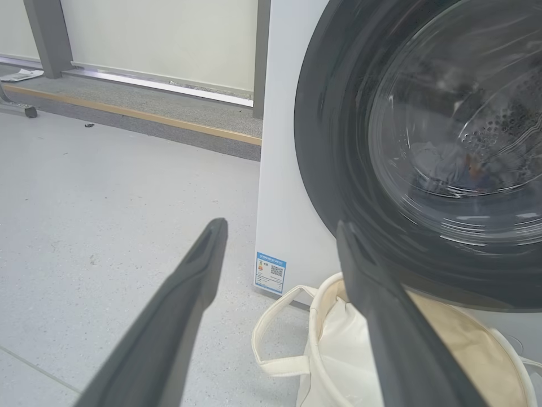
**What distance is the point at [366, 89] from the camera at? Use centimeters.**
Around 31.7 cm.

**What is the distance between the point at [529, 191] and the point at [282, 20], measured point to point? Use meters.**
It comes to 0.386 m.

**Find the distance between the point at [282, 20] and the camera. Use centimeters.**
Somewhere near 30.1 cm.

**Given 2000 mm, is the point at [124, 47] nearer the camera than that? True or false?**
True.

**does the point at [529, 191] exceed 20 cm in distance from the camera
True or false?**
True.

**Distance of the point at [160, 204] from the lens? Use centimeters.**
Depth: 77.5 cm.

